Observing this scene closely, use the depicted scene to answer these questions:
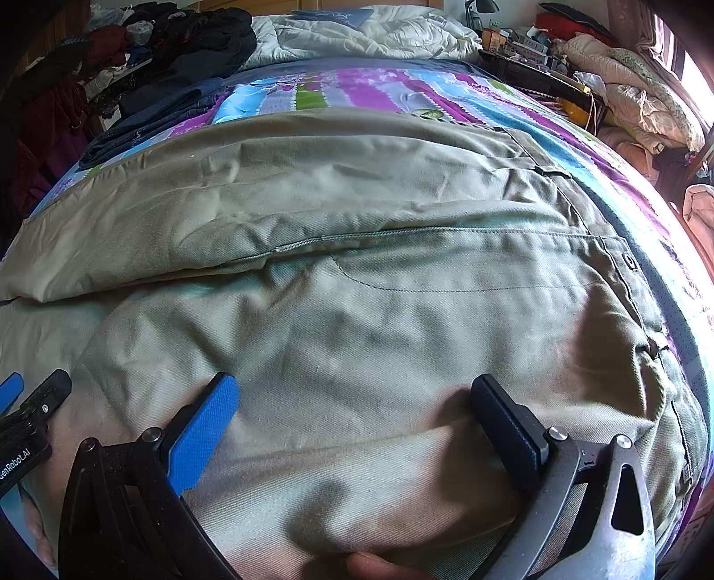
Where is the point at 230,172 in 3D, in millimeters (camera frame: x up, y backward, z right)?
(104, -193, -102)

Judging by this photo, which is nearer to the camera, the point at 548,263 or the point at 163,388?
the point at 163,388

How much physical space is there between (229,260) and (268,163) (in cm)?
11.1

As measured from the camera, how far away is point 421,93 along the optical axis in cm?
36.9

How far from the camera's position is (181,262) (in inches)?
4.98

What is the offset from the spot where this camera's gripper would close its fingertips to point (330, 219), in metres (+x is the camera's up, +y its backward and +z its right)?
(0.077, -0.010, -0.013)

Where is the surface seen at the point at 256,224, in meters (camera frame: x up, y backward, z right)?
(0.039, -0.135, -0.051)

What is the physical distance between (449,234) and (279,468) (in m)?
0.142

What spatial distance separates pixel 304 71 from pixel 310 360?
801mm

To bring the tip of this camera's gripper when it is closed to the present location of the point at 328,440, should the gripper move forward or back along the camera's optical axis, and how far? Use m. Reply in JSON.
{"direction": "back", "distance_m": 0.034}

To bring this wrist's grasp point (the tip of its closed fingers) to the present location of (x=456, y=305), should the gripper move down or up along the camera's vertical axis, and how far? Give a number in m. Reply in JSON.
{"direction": "up", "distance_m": 0.033}

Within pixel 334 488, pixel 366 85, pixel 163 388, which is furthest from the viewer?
pixel 366 85

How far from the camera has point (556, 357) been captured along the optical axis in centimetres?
10.9

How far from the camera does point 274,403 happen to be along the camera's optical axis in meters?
0.102

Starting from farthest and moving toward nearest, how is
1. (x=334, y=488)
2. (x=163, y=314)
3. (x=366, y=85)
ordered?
(x=366, y=85) > (x=163, y=314) > (x=334, y=488)

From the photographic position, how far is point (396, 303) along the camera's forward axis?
12.6cm

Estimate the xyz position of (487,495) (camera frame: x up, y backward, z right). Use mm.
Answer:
(-74, -73, 50)

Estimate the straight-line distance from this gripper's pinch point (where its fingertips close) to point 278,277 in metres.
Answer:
0.062

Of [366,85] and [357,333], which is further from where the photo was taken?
[366,85]

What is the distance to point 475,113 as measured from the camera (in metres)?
0.315

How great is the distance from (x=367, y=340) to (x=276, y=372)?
0.135 ft

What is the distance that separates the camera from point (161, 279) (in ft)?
0.437

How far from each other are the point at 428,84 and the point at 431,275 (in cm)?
53.2

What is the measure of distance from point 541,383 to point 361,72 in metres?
0.732

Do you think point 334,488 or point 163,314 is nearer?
point 334,488

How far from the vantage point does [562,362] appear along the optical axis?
0.107 meters

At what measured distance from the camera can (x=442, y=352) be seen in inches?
4.48
